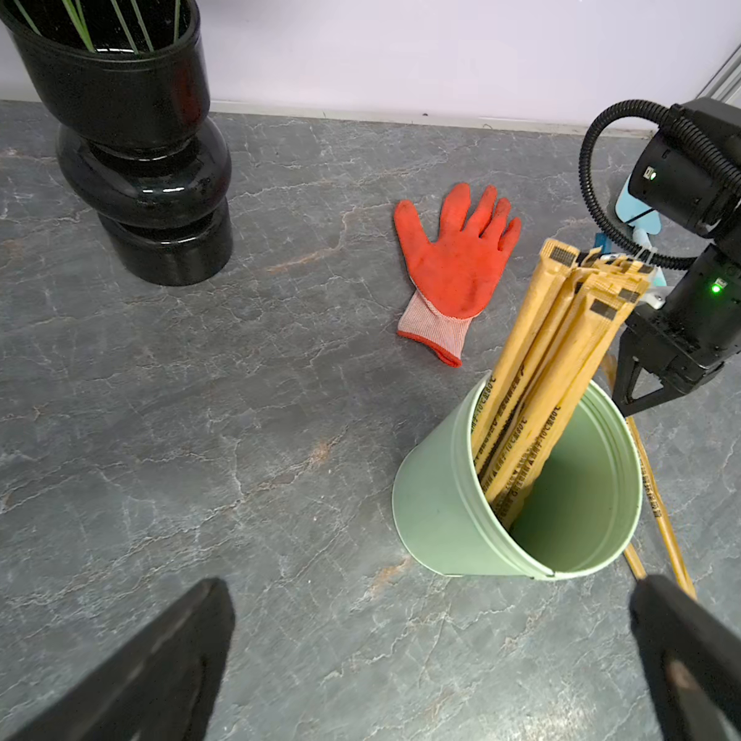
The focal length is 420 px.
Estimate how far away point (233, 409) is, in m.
0.326
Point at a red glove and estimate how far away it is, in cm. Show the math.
Location: (453, 268)
Endpoints: (401, 243), (495, 286)
Size in pixels = sqrt((495 - 401)^2 + (286 - 243)^2) = 103 px
Actual size ≈ 10.7 cm
Distance from the camera = focal length * actual size / size in pixels = 420 * 10.7 / 103 = 43.6 cm
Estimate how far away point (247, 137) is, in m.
0.437
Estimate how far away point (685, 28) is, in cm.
58.2
